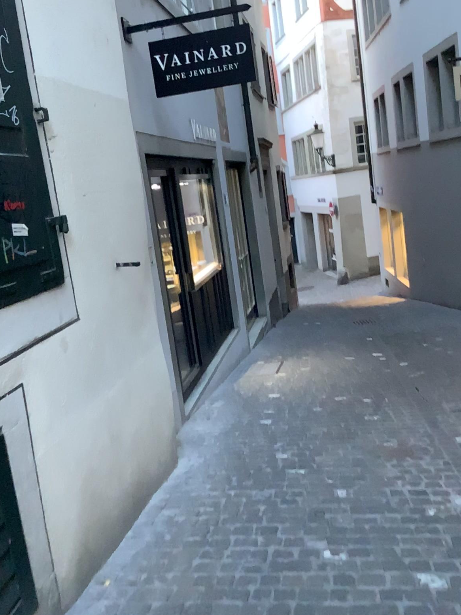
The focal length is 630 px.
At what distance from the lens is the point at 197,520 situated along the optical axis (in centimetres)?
307

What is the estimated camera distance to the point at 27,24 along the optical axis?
238 cm

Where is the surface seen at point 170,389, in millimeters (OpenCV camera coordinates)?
(-372, 507, 3941)

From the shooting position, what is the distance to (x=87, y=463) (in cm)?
261

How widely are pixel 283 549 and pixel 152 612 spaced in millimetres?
641

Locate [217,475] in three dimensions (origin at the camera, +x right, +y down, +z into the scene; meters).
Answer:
(-0.07, 0.97, 3.69)

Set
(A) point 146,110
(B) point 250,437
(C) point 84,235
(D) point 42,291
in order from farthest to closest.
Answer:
1. (A) point 146,110
2. (B) point 250,437
3. (C) point 84,235
4. (D) point 42,291

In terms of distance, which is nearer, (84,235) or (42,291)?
(42,291)

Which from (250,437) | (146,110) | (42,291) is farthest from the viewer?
(146,110)

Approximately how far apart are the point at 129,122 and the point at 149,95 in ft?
4.91

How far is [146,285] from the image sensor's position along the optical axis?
3474 millimetres

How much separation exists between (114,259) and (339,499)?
5.34 feet

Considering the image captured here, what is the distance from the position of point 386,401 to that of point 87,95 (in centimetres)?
323

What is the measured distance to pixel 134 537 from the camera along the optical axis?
9.55 feet

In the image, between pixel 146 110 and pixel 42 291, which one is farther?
pixel 146 110

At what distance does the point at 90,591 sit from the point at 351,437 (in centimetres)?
218

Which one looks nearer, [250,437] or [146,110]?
[250,437]

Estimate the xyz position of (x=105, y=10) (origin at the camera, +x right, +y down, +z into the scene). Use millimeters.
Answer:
(-644, -1529, 3197)

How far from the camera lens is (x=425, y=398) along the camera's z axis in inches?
192

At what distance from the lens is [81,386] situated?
8.54ft

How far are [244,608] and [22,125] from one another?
1901 millimetres

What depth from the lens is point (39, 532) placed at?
2206 mm

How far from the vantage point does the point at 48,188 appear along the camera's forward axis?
7.94ft
